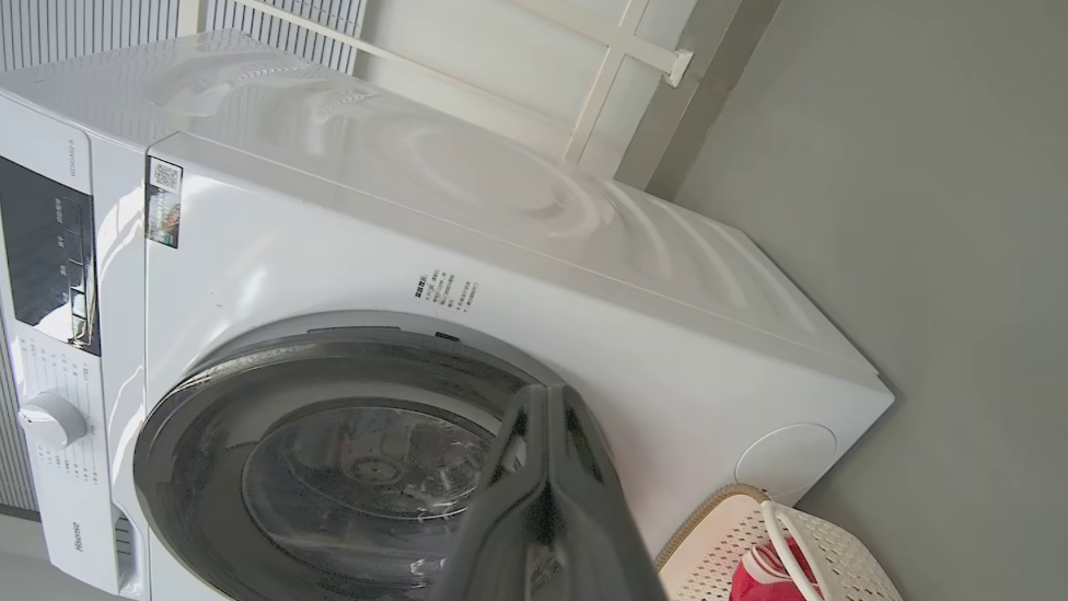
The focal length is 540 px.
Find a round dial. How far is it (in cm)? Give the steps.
Position in the image: (50, 417)
Edge pixels: (35, 396), (67, 446)
Apparent span = sqrt((67 - 35)^2 + (446 - 396)^2) = 59 px
True span: about 5.4 cm
Distance = focal length * true span / apparent span = 540 * 5.4 / 59 = 49.4 cm
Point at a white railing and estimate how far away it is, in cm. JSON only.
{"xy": [639, 48], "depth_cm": 118.0}
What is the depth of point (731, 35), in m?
1.05
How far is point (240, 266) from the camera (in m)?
0.43
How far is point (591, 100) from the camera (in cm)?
124.2
